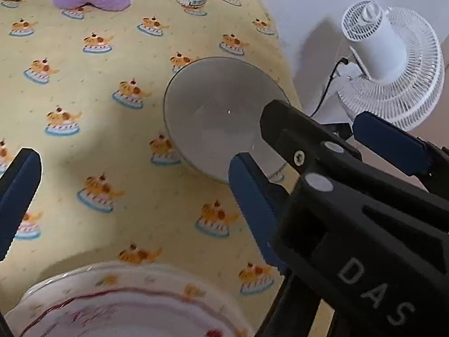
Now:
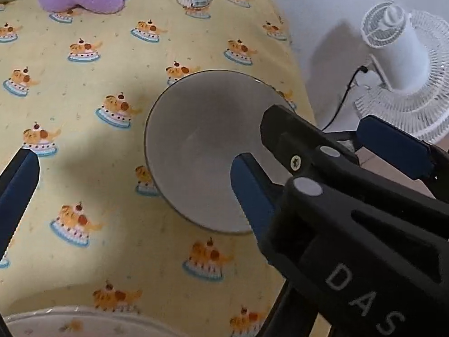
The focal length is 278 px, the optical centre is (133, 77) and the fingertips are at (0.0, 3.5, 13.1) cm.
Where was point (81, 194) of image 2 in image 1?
[104, 166]
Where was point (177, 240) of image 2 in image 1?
[189, 203]
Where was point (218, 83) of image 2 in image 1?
[219, 68]
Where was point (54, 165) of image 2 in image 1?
[77, 143]
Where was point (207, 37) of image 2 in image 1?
[204, 32]
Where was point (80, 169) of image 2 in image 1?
[100, 146]
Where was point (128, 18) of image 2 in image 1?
[134, 15]
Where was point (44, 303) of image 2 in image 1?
[77, 264]
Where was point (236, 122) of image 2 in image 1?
[237, 101]
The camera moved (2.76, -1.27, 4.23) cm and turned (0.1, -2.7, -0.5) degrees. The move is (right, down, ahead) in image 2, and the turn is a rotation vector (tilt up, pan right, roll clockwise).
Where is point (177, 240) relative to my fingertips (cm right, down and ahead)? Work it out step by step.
Same point in image 1: (189, 203)
Lens distortion: too large to triangulate
Depth by eye ≈ 19.9 cm
Right of the camera ≈ 3.7 cm
Down from the camera ≈ 13.5 cm
Offset = (right, down, depth) − fingertips = (3.7, 13.5, 19.9) − (0.0, 3.5, 13.1) = (3.7, 10.0, 6.8) cm
If I closed now, would that point be between the fingertips? no
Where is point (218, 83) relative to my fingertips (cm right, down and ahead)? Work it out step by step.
Same point in image 1: (219, 68)
Lens distortion: small
Without the rotation = (219, 68) rotated by (-0.1, 2.7, 0.5) degrees = (234, 69)
Shift in x = 234 − 218 = 16 px
Pixels from centre = 234 − 133 = 101 px
Depth = (focal length × move right − pixels from centre × move ahead) ÷ shift = (278 × 2.76 − 101 × 4.23) ÷ 16 = (767.28 − 427.23) ÷ 16 = 340.05 ÷ 16 = 21.3 cm
Right of the camera ≈ 6.7 cm
Down from the camera ≈ 0.5 cm
Offset = (right, down, depth) − fingertips = (6.7, 0.5, 21.3) − (0.0, 3.5, 13.1) = (6.7, -3.0, 8.2) cm
If I closed now, would that point be between the fingertips? no
